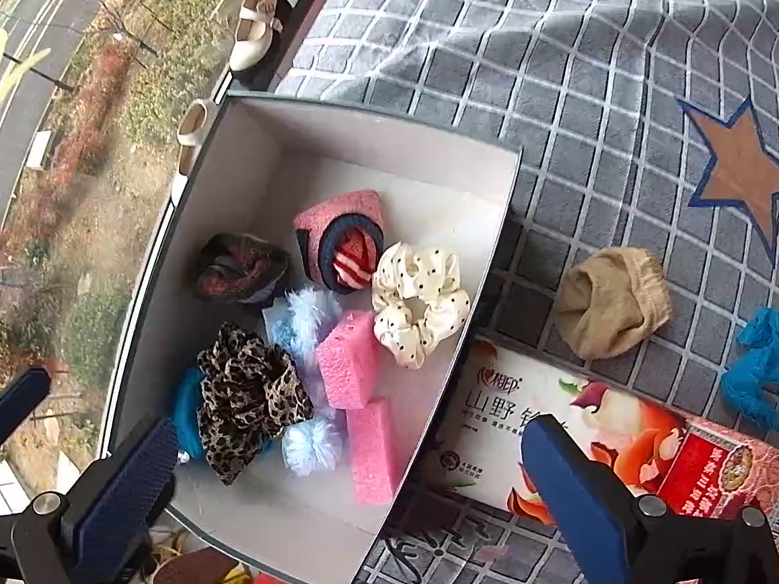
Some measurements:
longest extent of the pink foam sponge at [348, 354] ... 5.8 centimetres.
less depth (the pink foam sponge at [348, 354] vs the box at [274, 157]) ... The pink foam sponge.
sensor-to-beige cloth at [613, 296] distance ... 21.7 centimetres.
